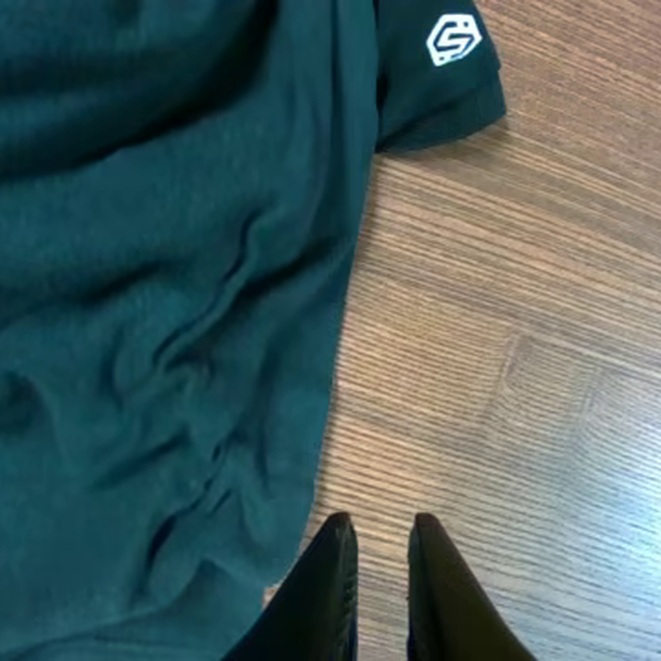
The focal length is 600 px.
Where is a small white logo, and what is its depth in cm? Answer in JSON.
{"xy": [454, 37], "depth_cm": 19.8}
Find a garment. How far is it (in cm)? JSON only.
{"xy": [87, 158], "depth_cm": 14.4}
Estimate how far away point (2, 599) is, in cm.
16.9
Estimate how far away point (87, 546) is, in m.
0.17
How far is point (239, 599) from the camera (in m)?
0.20
